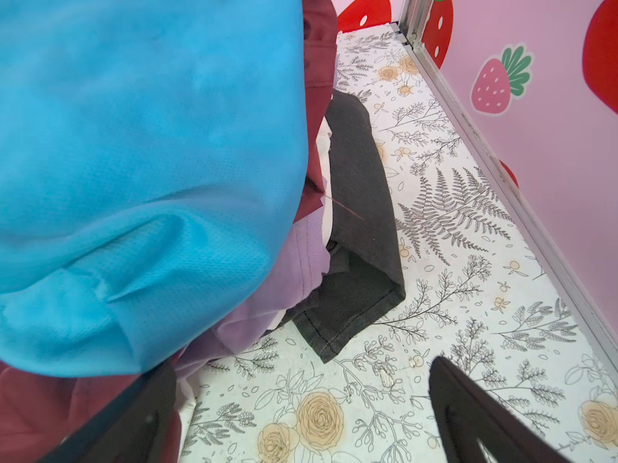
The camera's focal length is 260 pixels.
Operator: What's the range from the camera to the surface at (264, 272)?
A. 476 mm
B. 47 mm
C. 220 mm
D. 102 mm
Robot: D
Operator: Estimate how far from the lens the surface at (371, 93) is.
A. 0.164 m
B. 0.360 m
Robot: B
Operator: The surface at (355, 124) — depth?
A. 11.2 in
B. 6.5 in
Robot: A
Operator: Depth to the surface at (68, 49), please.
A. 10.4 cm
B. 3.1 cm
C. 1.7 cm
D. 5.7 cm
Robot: A
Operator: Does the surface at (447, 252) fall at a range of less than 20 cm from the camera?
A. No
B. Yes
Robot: A
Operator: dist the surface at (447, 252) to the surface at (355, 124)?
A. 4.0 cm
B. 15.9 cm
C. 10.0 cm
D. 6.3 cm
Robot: B
